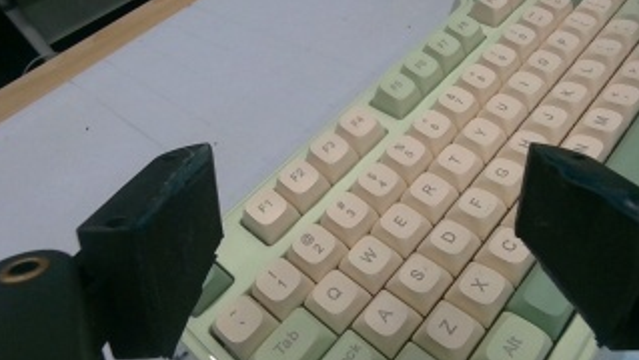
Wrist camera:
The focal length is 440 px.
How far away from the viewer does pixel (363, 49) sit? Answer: 30.0 centimetres, roughly.
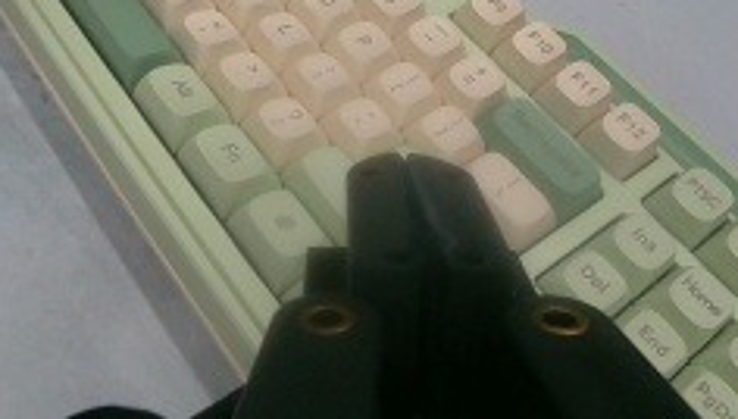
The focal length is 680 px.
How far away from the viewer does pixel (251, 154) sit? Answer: 16.8 centimetres, roughly.
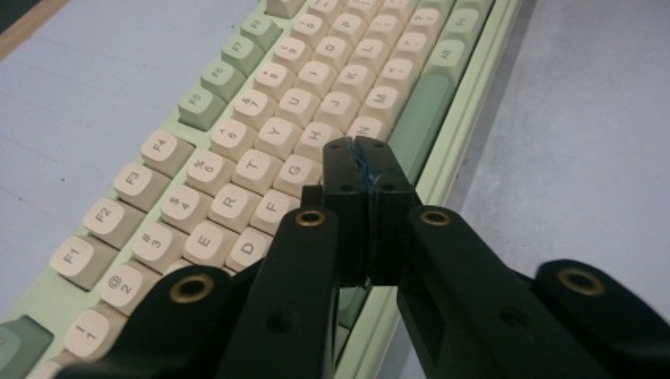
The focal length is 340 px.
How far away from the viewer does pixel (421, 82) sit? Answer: 15.9 centimetres, roughly.
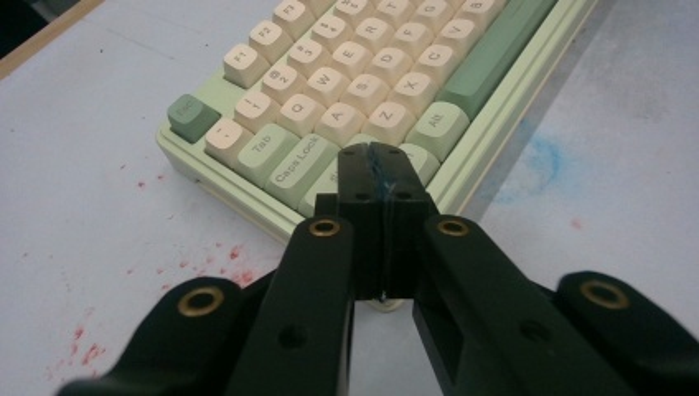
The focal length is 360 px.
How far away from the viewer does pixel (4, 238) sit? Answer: 20.6 centimetres, roughly.
